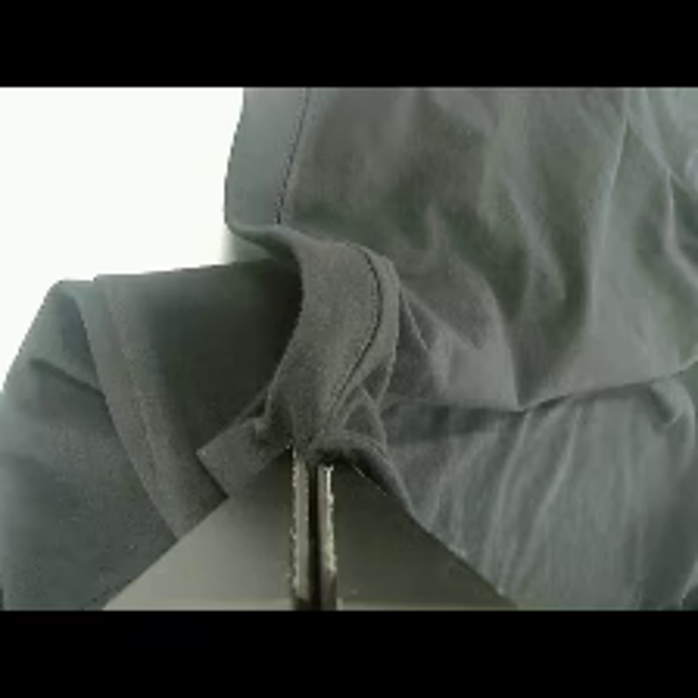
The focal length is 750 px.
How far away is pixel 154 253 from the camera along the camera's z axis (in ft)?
0.77

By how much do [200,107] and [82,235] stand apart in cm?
5.5

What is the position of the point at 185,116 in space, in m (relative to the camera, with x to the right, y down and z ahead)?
(-0.043, -0.076, 0.232)

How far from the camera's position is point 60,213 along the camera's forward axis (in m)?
0.21

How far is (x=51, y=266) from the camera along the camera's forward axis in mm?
217

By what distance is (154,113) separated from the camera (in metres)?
0.23

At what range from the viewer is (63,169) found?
0.21 meters

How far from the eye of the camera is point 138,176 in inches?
8.94

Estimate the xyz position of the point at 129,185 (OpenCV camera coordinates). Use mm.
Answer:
(-59, -53, 226)

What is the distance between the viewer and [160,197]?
0.23 meters

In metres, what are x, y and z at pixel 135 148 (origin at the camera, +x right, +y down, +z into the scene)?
(-0.057, -0.064, 0.224)

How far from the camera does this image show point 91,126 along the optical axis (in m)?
0.21

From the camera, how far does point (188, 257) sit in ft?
0.80

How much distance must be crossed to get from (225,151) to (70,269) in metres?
0.06
